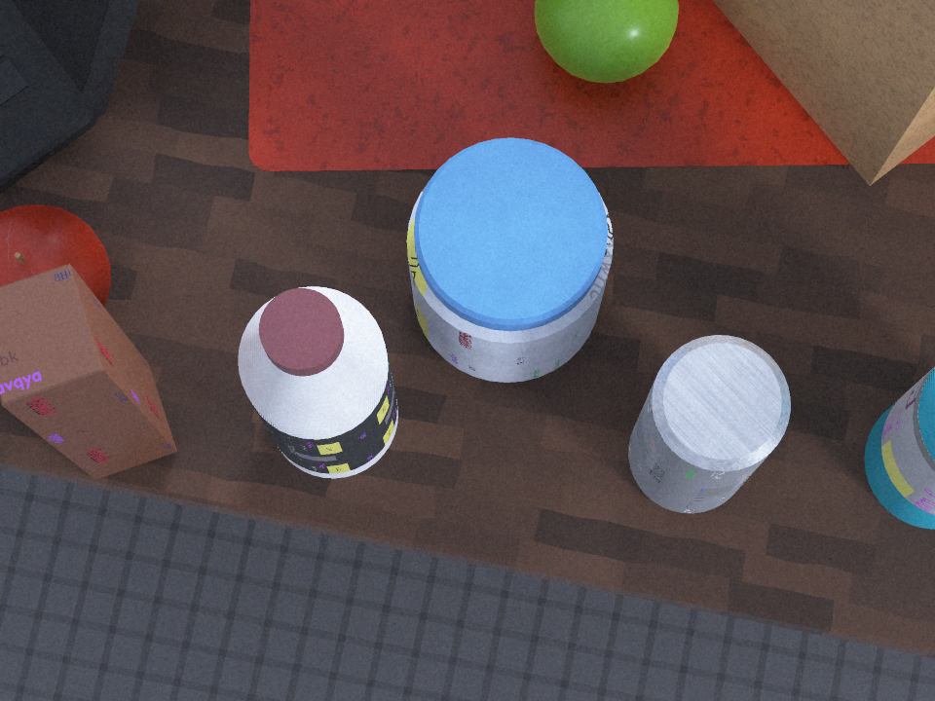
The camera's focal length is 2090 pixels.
In three-dimensional space, how far apart are the jar located at (508, 259) and the spot at (265, 419)? Reply in plain English.
=> The jar located at (508, 259) and the spot at (265, 419) are 5 inches apart.
What's the range from the camera to the jar located at (508, 259)? Reply in plain English.
=> Measured from the camera, the jar located at (508, 259) is 33 inches away.
How far is the can located at (708, 423) from me, looking through this camera? Reply in plain English.
=> Looking through the camera, the can located at (708, 423) is about 31 inches away.
Need depth of the bottle located at (320, 381) from the camera. Reply in plain English.
=> The range from the camera to the bottle located at (320, 381) is 30 inches.
which of the box located at (78, 376) and the spot at (288, 661) does the camera see from farther away
Reply in plain English.
=> Of the two, the box located at (78, 376) and the spot at (288, 661), the farther is the spot at (288, 661).
Let me know the depth of the spot at (265, 419). Reply in plain English.
=> From the viewpoint of this photo, the spot at (265, 419) is 32 inches away.
If I'm looking through this camera, how far away is the spot at (194, 424)? Reply in plain English.
=> The distance between the lens and the spot at (194, 424) is 37 inches.
The spot at (795, 494) — depth? Reply in plain English.
=> The range from the camera to the spot at (795, 494) is 36 inches.
